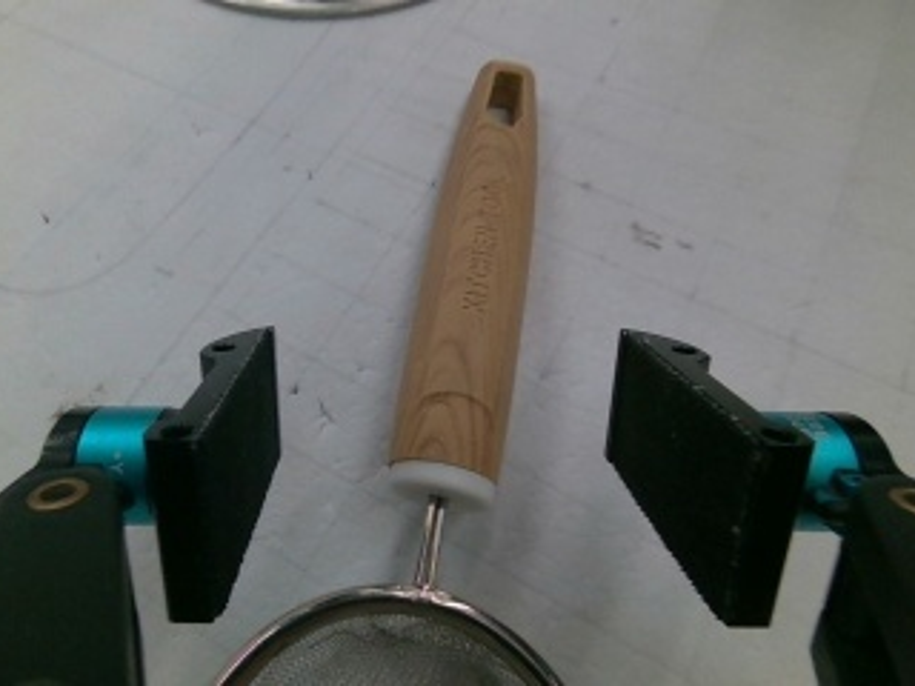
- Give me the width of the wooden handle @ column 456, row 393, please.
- 2.1 cm
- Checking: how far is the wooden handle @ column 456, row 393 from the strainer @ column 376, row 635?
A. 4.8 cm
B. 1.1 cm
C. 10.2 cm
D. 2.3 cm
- A. 4.8 cm
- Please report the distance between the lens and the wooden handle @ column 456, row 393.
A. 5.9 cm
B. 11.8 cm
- B. 11.8 cm
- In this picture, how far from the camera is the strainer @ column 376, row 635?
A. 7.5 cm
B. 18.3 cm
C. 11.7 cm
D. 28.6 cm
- C. 11.7 cm
